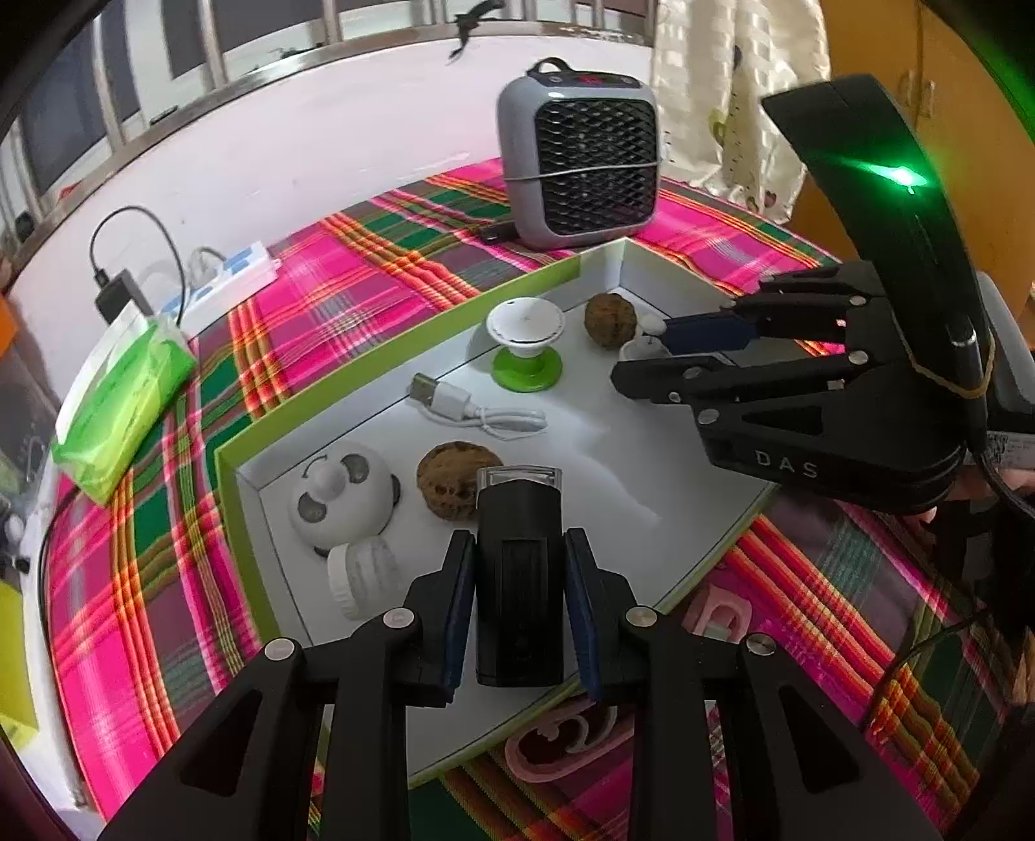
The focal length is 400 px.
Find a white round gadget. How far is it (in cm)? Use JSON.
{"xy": [526, 325], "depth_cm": 16.4}
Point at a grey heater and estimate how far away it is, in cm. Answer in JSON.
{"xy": [576, 132], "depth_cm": 19.1}
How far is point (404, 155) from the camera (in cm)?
39.6
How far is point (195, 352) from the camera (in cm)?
24.5
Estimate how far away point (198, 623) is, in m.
0.124
